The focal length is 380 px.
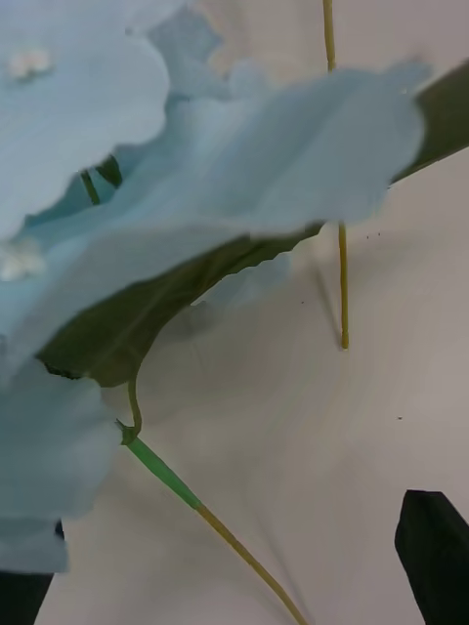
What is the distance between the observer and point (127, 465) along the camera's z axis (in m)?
0.144

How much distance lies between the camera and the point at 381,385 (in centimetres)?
18.3

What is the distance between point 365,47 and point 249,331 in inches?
4.91

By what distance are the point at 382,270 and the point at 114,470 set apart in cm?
14.0

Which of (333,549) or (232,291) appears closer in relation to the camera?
(232,291)

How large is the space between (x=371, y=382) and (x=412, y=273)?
0.055 meters

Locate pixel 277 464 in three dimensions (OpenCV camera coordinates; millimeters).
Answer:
(20, 67, 168)

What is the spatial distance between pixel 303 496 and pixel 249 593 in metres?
0.050

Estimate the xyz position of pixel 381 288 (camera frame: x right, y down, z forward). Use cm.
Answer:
(6.8, -1.1, 17.4)

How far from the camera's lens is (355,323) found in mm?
172

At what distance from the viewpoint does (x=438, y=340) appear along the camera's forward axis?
0.192 metres

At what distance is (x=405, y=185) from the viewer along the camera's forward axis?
17.1 cm

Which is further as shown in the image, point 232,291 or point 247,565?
point 247,565

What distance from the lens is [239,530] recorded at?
0.166m

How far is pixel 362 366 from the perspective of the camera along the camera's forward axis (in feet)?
0.581

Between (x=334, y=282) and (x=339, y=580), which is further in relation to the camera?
(x=339, y=580)

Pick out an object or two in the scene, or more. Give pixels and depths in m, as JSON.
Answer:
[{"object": "stem", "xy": [196, 503], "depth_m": 0.157}]

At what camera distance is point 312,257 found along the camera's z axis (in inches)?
6.26
